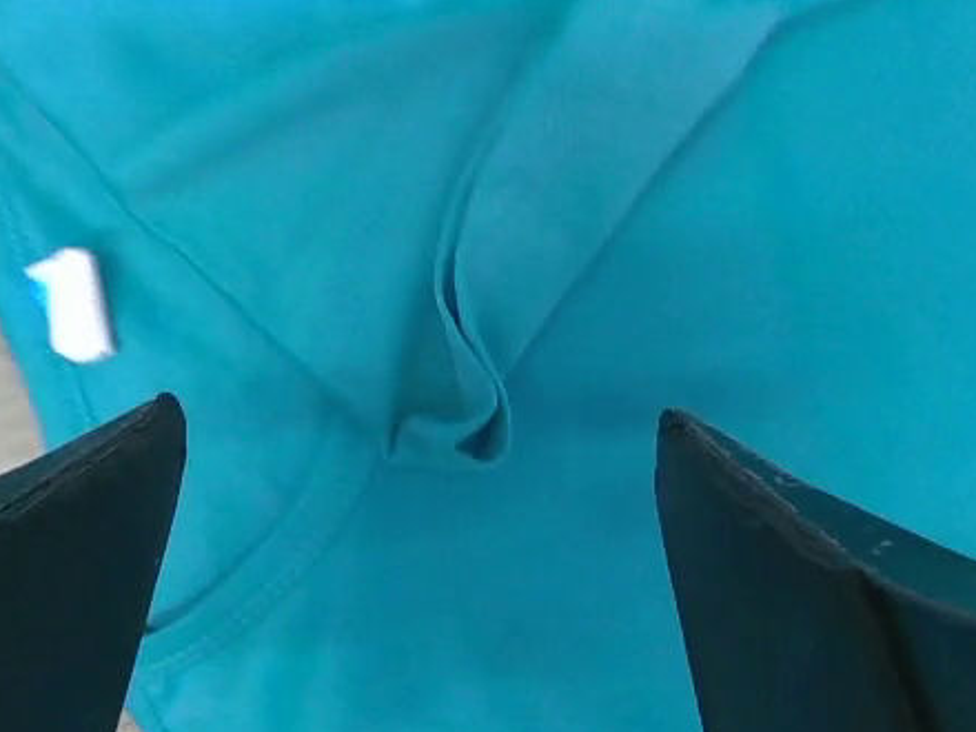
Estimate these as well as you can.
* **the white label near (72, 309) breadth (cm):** 1.5
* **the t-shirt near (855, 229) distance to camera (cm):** 23.6
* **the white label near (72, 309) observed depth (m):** 0.211
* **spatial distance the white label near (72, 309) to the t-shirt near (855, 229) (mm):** 206
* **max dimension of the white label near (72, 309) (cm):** 2.8
